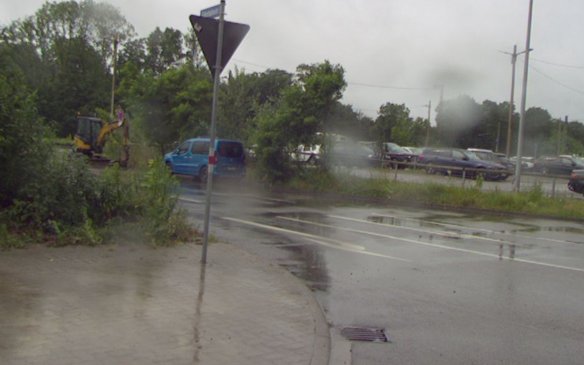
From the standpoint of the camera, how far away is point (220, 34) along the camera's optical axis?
8.39m

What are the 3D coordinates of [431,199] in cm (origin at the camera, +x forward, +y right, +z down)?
(2299, 472, 54)

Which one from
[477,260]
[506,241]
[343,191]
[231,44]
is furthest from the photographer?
[343,191]

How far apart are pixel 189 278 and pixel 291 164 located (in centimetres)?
2178

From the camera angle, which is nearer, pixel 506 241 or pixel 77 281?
pixel 77 281

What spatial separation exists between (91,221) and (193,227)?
2041 mm

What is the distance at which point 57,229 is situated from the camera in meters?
8.76

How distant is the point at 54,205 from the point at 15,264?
2.53 metres

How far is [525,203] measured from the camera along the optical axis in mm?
21666

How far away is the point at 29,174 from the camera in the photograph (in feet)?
30.6

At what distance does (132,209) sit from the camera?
1027 cm

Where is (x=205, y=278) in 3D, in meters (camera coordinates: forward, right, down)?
(7.45, -0.97, 1.03)

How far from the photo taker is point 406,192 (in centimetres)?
2357

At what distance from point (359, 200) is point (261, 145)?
5.14 meters

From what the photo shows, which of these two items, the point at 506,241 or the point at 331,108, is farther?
the point at 331,108

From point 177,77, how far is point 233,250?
2504 centimetres

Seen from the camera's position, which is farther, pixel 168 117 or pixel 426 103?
pixel 426 103

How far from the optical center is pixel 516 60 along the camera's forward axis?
150 ft

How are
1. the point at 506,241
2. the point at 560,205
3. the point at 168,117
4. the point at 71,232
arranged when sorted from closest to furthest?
the point at 71,232, the point at 506,241, the point at 560,205, the point at 168,117

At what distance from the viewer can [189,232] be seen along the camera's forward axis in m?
10.4

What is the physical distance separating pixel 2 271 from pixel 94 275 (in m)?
0.93

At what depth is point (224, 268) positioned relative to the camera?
26.8 feet

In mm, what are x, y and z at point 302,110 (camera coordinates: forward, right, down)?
(27340, 390, -2814)
